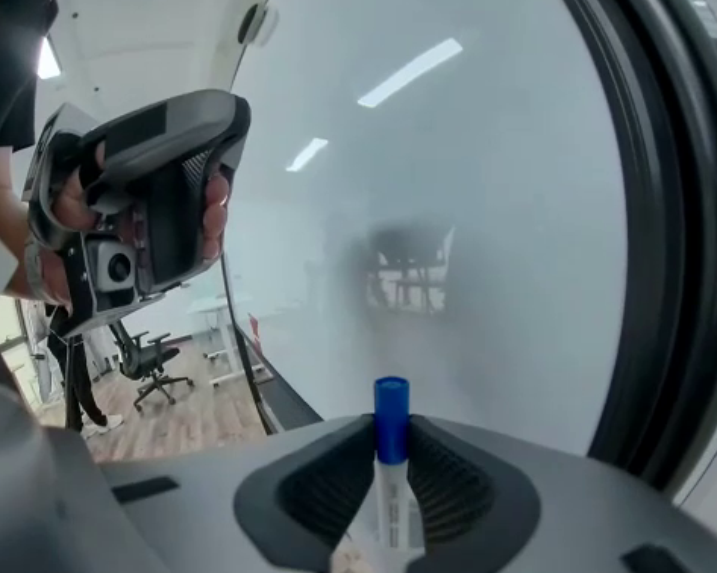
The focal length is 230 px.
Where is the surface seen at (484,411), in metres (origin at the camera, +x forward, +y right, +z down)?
(0.095, 0.062, 0.063)

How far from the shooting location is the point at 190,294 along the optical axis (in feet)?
11.792

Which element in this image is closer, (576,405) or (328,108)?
(576,405)

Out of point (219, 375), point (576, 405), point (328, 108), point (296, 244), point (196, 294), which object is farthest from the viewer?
point (196, 294)

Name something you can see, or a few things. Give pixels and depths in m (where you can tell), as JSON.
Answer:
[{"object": "black office chair", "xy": [146, 358]}, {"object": "whiteboard marker", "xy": [391, 499], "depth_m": 0.093}]

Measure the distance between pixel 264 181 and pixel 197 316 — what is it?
143.16 inches

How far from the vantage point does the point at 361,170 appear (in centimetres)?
15.2

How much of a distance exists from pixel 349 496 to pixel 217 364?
122.28 inches

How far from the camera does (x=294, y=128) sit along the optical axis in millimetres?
238

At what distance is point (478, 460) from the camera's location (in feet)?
0.178

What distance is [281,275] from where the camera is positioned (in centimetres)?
31.5

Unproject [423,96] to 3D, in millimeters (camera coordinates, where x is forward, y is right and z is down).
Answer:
(102, 32, -104)

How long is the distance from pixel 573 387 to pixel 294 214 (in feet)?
0.904

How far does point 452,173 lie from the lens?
0.097 m

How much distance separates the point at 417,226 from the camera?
119 millimetres

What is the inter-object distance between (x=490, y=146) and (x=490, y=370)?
0.332 ft

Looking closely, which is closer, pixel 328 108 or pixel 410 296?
pixel 410 296

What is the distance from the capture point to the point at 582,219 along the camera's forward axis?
0.182 feet
